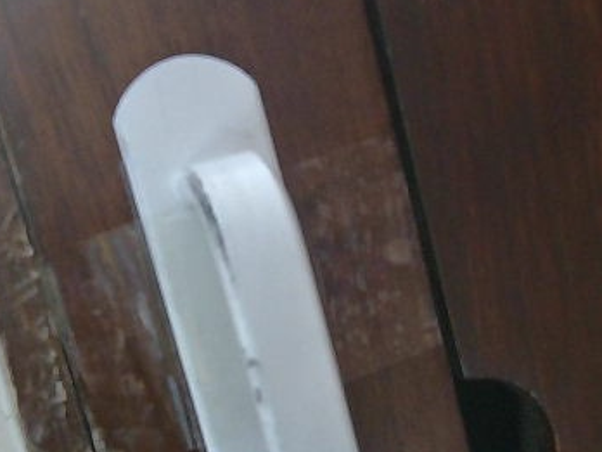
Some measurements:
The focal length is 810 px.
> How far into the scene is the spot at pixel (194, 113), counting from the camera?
161 mm
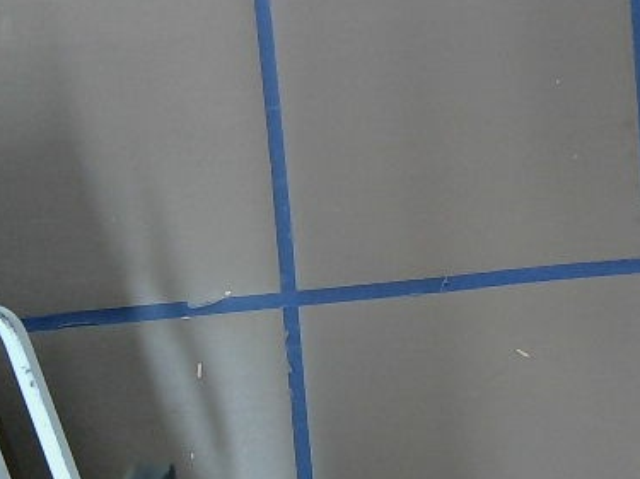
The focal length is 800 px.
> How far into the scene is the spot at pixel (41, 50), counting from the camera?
502 mm
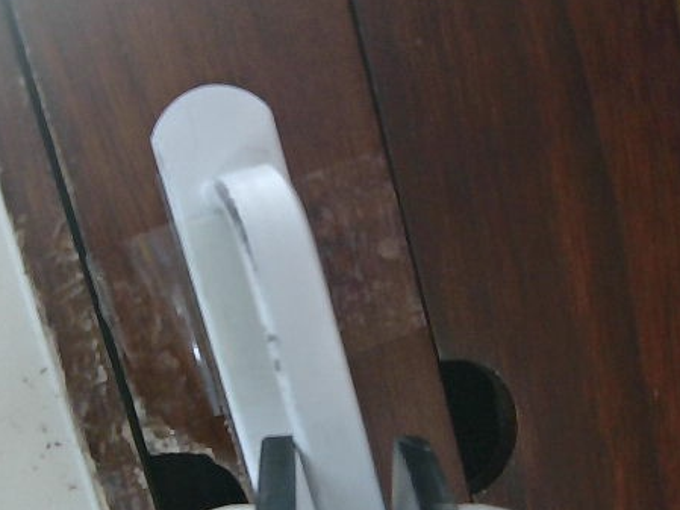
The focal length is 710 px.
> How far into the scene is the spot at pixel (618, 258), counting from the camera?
207 mm
